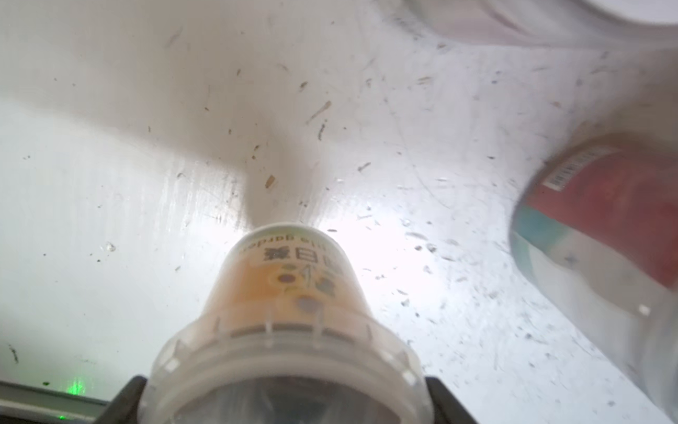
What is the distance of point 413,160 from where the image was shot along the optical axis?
169mm

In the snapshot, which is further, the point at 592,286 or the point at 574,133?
the point at 574,133

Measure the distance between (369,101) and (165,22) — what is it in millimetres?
89

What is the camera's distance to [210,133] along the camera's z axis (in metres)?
0.15

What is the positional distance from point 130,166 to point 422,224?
14.2 centimetres

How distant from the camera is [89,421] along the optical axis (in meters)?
0.20

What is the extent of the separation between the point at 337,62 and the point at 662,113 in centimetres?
14.9

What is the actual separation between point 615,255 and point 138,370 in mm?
230

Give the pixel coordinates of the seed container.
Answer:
(285, 312)

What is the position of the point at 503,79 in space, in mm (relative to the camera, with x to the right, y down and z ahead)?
(69, -54, 161)

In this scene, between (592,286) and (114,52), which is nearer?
(114,52)

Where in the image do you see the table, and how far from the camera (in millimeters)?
(55,48), 122 millimeters

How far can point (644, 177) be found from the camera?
0.15m

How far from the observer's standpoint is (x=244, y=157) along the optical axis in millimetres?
154

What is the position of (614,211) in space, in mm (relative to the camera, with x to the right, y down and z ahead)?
(100, -1, 147)

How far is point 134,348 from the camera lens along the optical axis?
0.18 m

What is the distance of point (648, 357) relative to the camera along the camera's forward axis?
13.0 cm

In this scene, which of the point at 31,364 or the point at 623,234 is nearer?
the point at 623,234

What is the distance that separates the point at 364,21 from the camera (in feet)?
0.46
